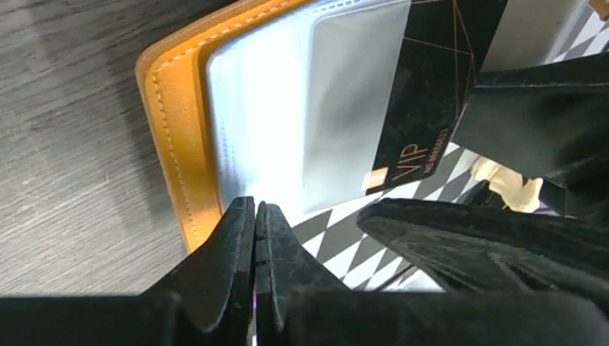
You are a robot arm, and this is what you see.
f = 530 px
nearer to lens (the spot at (252,213) / the spot at (361,141)):
the spot at (252,213)
distance from camera to the spot at (341,220):
25 centimetres
farther target (the spot at (457,171), the spot at (72,64)):
the spot at (457,171)
d(the spot at (252,213), the spot at (361,141)):
5 centimetres
distance from the spot at (116,199) to the spot at (341,220):
11 centimetres
